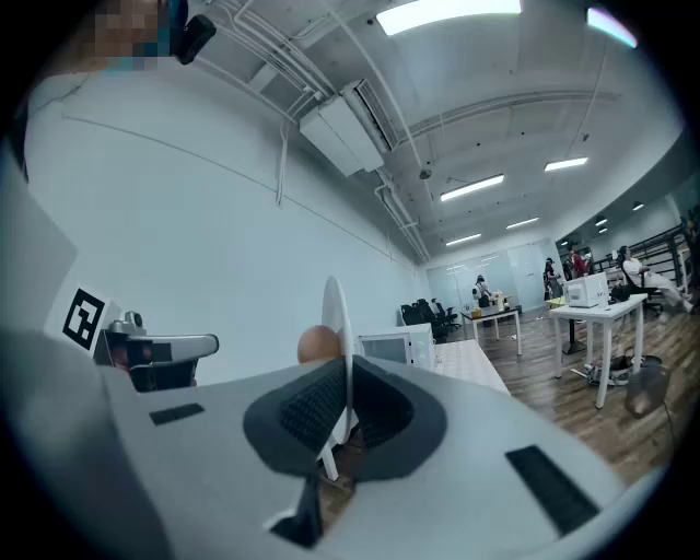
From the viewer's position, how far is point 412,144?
1.575 meters

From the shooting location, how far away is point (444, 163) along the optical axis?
8.327 feet

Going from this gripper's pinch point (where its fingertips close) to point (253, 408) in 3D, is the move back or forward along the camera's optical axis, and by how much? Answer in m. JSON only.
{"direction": "back", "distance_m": 0.056}

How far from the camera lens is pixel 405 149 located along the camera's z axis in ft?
7.331

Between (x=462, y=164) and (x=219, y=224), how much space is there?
13.070 ft

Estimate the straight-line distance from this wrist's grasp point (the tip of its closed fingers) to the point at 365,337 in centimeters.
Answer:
94.6

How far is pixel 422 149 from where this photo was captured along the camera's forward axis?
2.226 meters

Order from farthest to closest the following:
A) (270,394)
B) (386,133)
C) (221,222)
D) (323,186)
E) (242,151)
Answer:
(323,186)
(386,133)
(242,151)
(221,222)
(270,394)

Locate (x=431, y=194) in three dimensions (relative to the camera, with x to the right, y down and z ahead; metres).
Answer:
(1.985, -2.018, 3.513)

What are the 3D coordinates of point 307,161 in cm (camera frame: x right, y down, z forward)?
(-48.2, -134.8, 165.6)

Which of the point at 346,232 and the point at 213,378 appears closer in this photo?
the point at 213,378

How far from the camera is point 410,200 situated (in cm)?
372.3

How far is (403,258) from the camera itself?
412.0 cm

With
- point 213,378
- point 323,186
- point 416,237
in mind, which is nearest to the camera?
point 213,378

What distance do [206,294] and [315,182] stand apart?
159.1 cm

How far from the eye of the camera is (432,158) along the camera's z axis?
7.959 ft

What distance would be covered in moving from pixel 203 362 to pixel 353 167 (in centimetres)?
220.6

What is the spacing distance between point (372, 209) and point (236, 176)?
8.711 feet

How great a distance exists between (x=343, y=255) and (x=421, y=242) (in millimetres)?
3134

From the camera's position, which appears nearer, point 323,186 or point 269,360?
point 269,360

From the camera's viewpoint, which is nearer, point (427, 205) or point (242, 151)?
point (242, 151)

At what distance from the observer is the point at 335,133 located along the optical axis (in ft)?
4.308

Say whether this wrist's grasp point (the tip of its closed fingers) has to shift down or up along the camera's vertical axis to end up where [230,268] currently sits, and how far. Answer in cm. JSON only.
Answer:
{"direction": "up", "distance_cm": 10.0}

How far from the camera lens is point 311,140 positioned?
1.334 m

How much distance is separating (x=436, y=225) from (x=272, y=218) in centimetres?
557.2

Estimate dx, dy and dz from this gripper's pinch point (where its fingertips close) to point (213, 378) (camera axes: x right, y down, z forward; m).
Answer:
(-0.604, 0.406, 0.441)

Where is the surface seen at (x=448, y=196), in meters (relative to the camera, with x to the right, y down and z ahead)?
(1.679, -1.370, 2.378)
